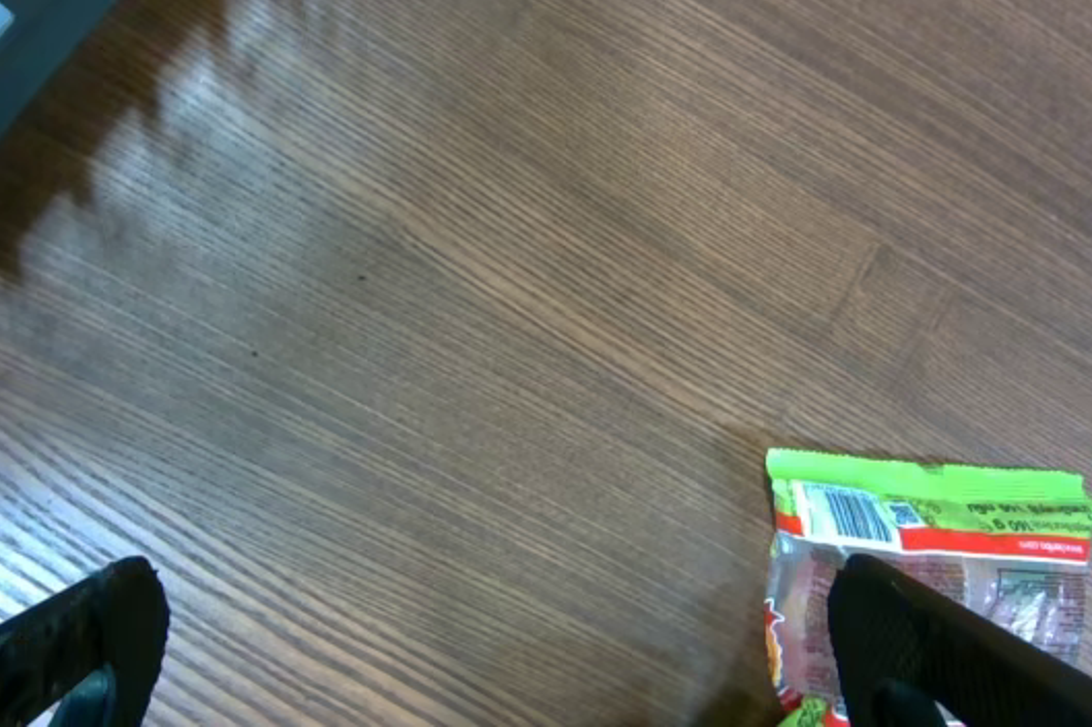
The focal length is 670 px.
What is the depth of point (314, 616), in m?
0.24
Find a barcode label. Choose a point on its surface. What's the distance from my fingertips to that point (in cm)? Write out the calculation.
Where the fingertips would meet: pixel (494, 594), depth ≈ 9.5 cm
Barcode label: pixel (845, 513), depth ≈ 25.5 cm
Ahead = object depth - fingertip depth = 25.5 - 9.5 = 16.0 cm
Right of the fingertips ≈ 13.3 cm
Down from the fingertips ≈ 2.6 cm
Distance = sqrt(ahead^2 + right^2 + down^2) = sqrt(16.0^2 + 13.3^2 + 2.6^2) = 21.0 cm
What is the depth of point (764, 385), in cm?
25.6
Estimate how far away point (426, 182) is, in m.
0.24
